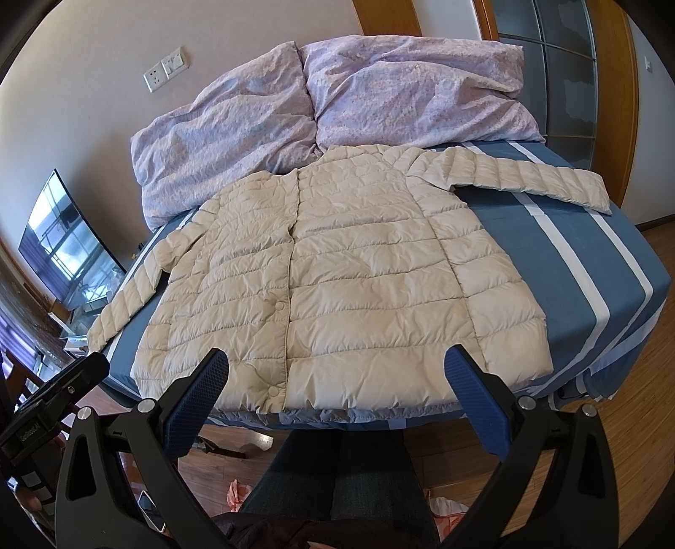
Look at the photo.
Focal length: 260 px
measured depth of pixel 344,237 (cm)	33.9
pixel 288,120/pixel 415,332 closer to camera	pixel 415,332
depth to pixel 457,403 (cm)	18.4
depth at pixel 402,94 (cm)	46.7
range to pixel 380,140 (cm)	55.2
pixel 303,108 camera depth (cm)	57.3
